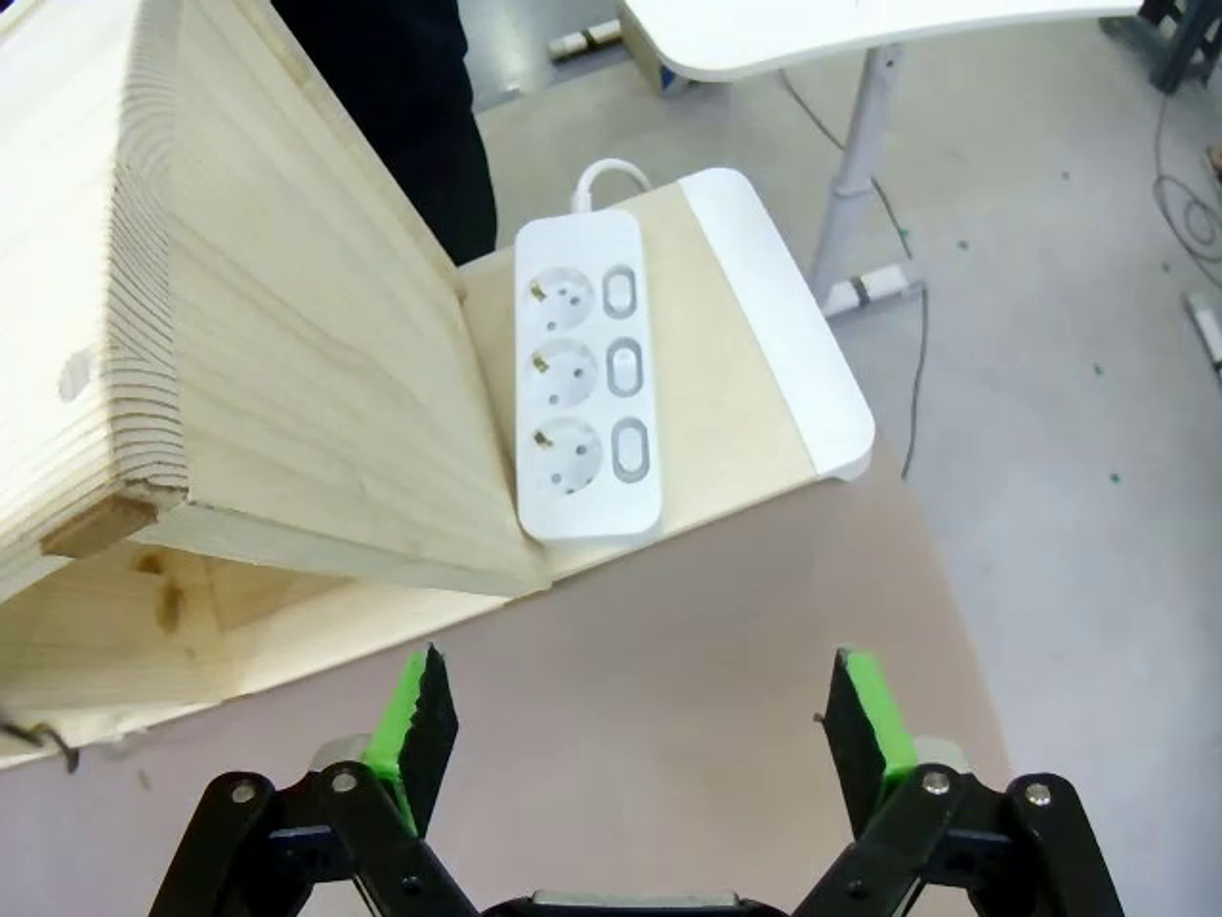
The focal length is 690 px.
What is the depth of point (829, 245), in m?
1.079
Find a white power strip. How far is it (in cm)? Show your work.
Position in the image: (589, 373)
Opposite edges: (514, 381), (654, 375)
Span in the image = sqrt((654 - 514)**2 + (381 - 375)**2) = 140 px
Physical span ~ 7.2 cm
Depth = focal length * physical span / span in the image = 690 * 7.2 / 140 = 35.5 cm
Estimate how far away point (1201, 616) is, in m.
1.140
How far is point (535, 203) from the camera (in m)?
1.575
